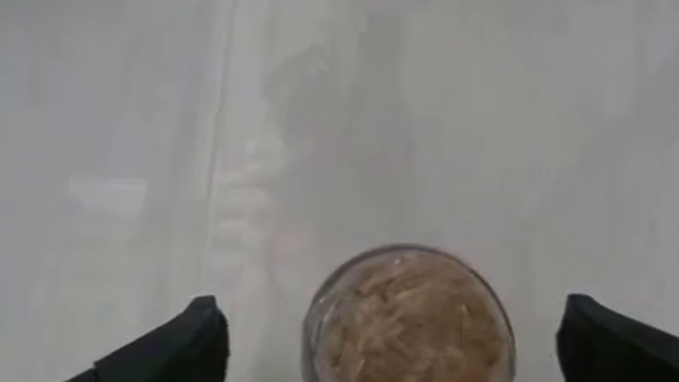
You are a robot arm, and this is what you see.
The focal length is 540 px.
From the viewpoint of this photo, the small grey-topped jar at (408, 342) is 89 mm away.
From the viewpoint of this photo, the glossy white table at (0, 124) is 172 mm away.
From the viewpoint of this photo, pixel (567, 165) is 174 mm away.
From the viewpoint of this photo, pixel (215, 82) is 182 mm away.
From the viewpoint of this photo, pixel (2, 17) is 190 mm away.
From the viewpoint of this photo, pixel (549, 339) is 150 mm away.
